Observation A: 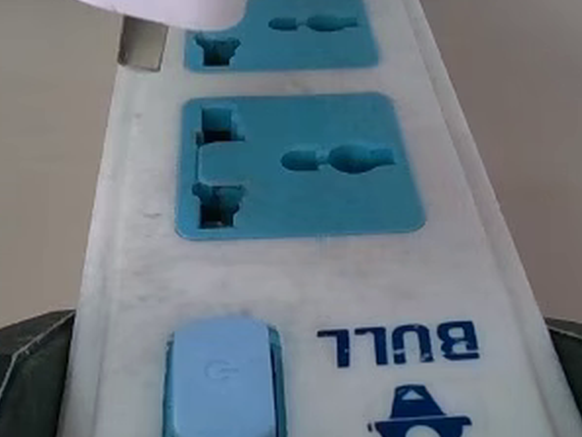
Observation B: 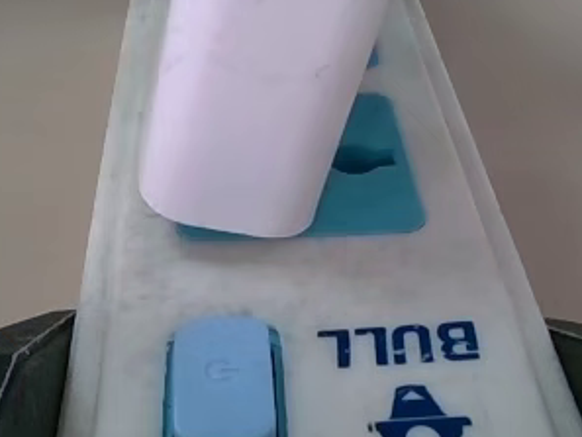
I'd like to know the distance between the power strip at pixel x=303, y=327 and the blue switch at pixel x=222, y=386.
about 1.3 cm

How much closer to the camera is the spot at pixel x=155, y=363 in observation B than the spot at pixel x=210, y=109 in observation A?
3.1 cm

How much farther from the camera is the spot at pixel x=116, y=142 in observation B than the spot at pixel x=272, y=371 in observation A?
3.6 cm

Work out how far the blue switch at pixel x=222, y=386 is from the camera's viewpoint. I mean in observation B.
about 7.9 cm

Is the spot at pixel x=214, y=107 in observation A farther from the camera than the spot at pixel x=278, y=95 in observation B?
yes

